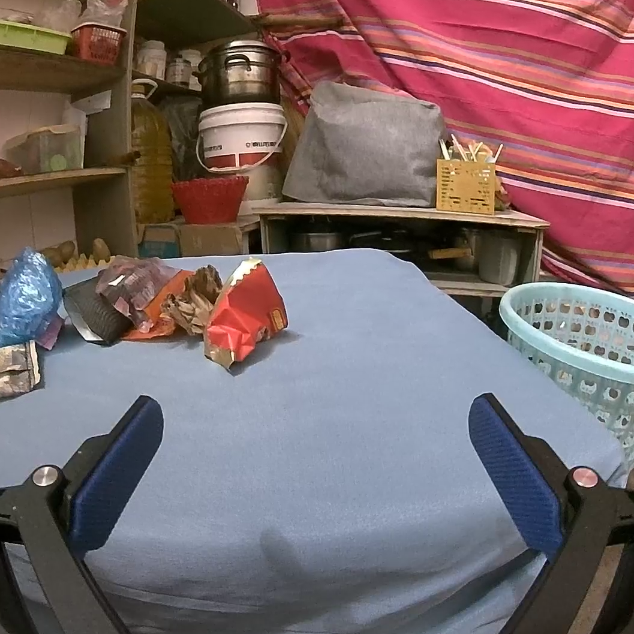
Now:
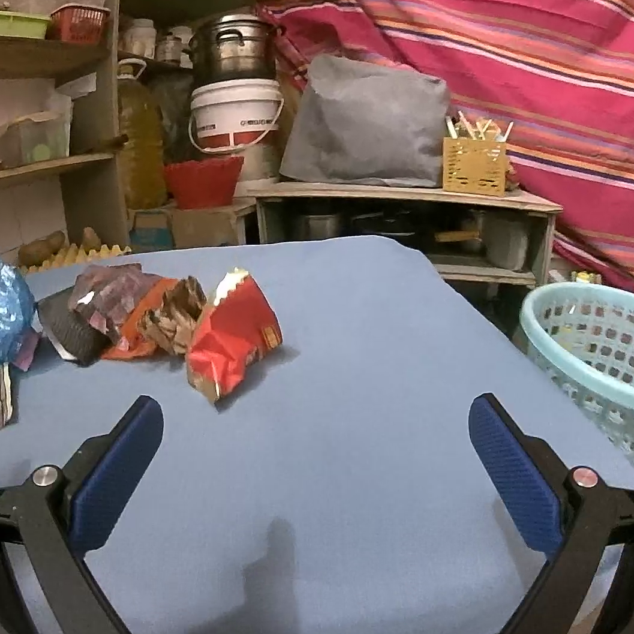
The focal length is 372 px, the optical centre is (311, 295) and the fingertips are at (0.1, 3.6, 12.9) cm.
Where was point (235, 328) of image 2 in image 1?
[249, 308]
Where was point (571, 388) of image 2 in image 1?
[547, 366]
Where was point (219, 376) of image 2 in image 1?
[234, 346]
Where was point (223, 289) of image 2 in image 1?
[239, 273]
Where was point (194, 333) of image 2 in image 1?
[212, 312]
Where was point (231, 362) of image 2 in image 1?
[245, 335]
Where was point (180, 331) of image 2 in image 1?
[198, 313]
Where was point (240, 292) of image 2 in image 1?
[253, 276]
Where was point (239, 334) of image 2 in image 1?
[251, 313]
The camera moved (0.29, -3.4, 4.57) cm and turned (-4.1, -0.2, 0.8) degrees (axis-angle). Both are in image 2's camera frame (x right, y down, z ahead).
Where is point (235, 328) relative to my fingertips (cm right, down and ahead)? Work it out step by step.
Match in image 1: (249, 308)
Lens distortion: small
Without the rotation = (249, 308) rotated by (4.1, 0.2, -0.8) degrees = (250, 282)
Parallax in y = 282 - 328 = -46 px
Pixels from centre = 282 - 295 = -13 px
Depth = (focal length × move down - pixels from centre × move ahead) / parallax = (372 × (-3.4) - (-13) × 4.57) / (-46) = (-1264.8 - (-59.41)) / (-46) = -1205.39 / (-46) = 26.2 cm
Right of the camera = (x - centre x) × depth / focal length = (235 - 311) × 26.2 / 372 = -5.4 cm
Down from the camera = (y - centre y) × depth / focal length = (328 - 295) × 26.2 / 372 = 2.3 cm
From the fingertips = (right, down, depth) - fingertips = (-5.4, 2.3, 26.2) - (0.1, 3.6, 12.9) = (-5.5, -1.3, 13.3) cm
If I closed now, would that point be between the fingertips? no
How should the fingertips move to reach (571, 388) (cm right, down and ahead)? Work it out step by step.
Match in image 1: (547, 366)
Lens distortion: too large to triangulate
Depth by eye ≈ 22.4 cm
Right of the camera ≈ 19.6 cm
Down from the camera ≈ 7.0 cm
From the fingertips = (right, down, depth) - fingertips = (19.6, 7.0, 22.4) - (0.1, 3.6, 12.9) = (19.5, 3.4, 9.5) cm
If I closed now, would that point be between the fingertips? no
